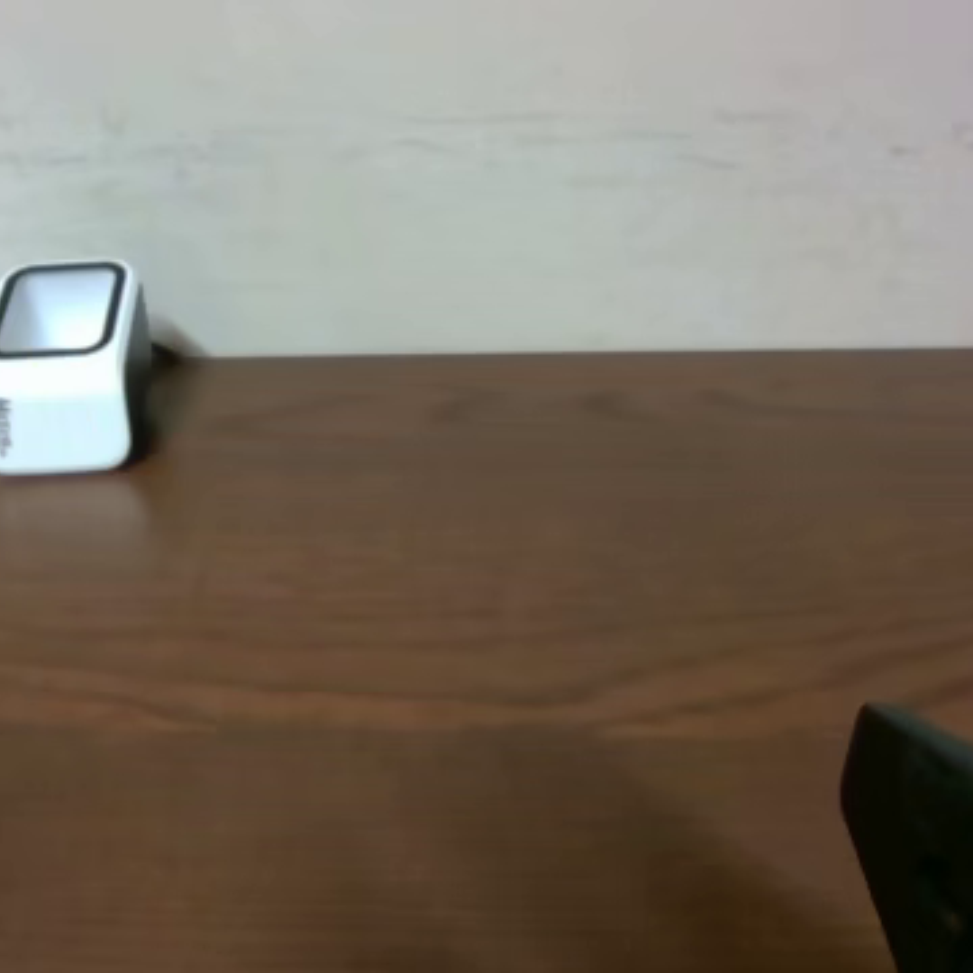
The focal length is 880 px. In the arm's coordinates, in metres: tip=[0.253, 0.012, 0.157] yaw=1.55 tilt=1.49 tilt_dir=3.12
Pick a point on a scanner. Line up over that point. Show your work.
Scanner: pixel (58, 371)
Spot straight below the gripper: below the image
Offset right in the image ≈ -0.178 m
Offset up in the image ≈ 0.369 m
Image right, in the arm's axes = (cos(yaw), sin(yaw)) = (cos(1.55), sin(1.55)) = (0.021, 1.000)
Image up, in the arm's axes = (-sin(yaw), cos(yaw)) = (-1.000, 0.021)
Move = offset right · image right + offset up · image up = -0.178 · (0.021, 1.000) + 0.369 · (-1.000, 0.021) = (-0.373, -0.170) m
Target = tip + move = (0.253, 0.012) + (-0.373, -0.170) = (-0.120, -0.158) m
Distance to move = √((-0.373)² + (-0.170)²) = 0.410 m
Already lined up (within 0.02 m)? 0.410 ≥ 0.02, so no
